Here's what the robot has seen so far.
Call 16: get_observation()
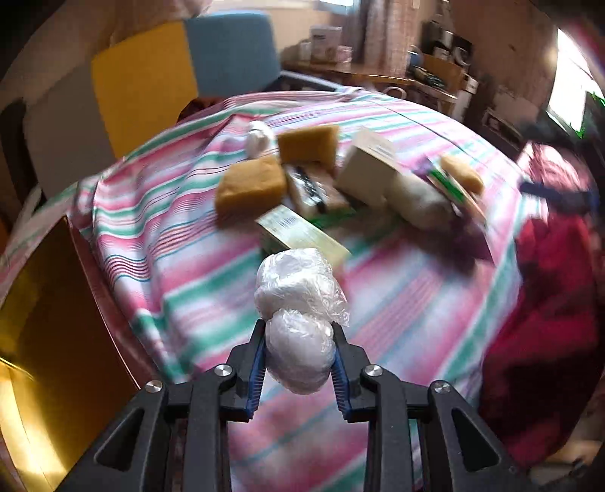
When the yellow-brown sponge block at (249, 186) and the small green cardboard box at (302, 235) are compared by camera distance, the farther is the yellow-brown sponge block.
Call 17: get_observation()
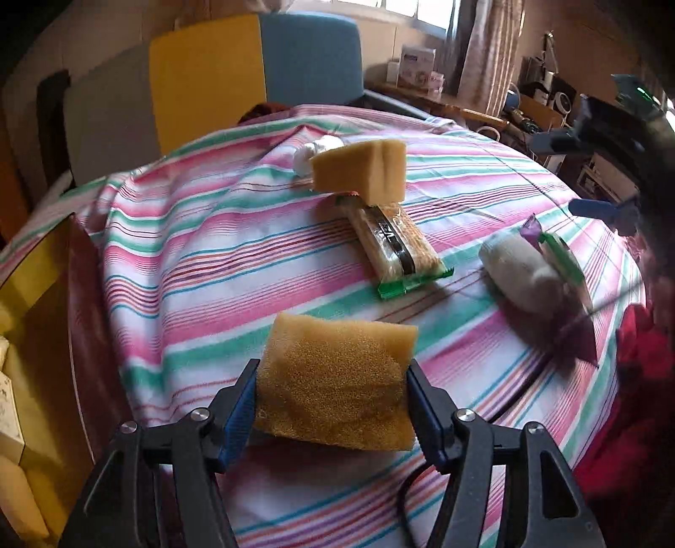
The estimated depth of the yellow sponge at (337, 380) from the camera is 102 mm.
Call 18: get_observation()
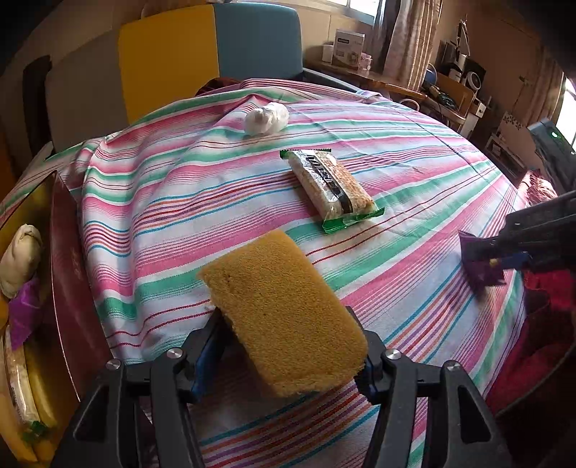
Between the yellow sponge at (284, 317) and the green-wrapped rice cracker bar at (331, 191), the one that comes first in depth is the yellow sponge.
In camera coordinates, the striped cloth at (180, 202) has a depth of 176 mm.
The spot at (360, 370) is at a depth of 74 mm.
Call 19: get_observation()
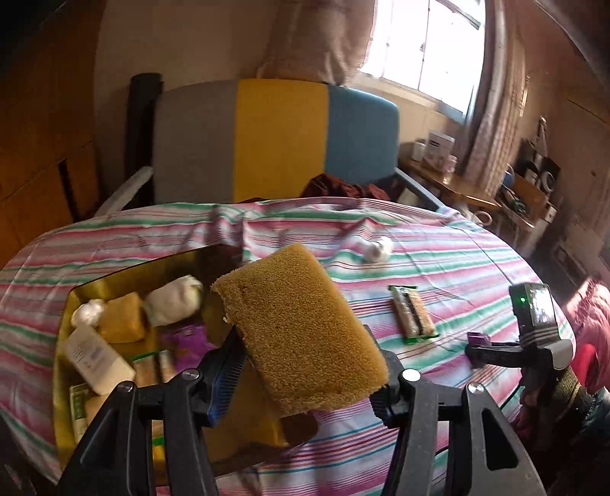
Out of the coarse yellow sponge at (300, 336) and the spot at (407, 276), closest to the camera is the coarse yellow sponge at (300, 336).
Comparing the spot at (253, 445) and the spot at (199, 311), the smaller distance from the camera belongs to the spot at (253, 445).
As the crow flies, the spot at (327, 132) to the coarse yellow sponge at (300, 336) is 1001 mm.
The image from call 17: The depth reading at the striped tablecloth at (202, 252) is 180 mm.
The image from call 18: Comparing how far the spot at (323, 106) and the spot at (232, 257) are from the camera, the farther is the spot at (323, 106).
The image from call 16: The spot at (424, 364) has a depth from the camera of 146 mm.
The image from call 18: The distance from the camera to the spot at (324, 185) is 177 mm.
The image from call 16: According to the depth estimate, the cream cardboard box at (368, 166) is 206 mm from the camera.
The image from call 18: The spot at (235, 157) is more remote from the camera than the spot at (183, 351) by 153 mm.
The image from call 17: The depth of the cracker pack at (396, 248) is 175 mm.
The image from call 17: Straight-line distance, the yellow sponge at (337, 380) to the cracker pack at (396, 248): 108 mm.
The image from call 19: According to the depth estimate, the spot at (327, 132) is 881 mm from the camera.
